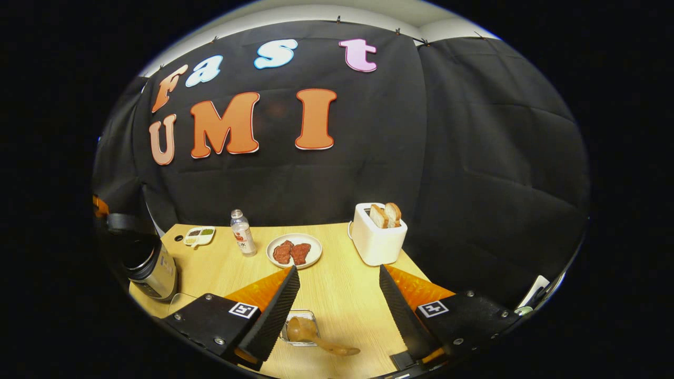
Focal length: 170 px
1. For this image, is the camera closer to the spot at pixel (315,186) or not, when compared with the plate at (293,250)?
No.
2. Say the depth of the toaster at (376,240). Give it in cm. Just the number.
45.2
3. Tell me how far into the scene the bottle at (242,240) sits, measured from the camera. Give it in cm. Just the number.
47.9
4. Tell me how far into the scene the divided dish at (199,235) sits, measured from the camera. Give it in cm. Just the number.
57.1
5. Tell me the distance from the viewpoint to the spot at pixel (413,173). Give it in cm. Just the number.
82.1
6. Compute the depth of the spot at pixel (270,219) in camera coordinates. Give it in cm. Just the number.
77.3
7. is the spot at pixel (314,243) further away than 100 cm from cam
No.
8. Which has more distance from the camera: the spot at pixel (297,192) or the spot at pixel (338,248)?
spot at pixel (297,192)
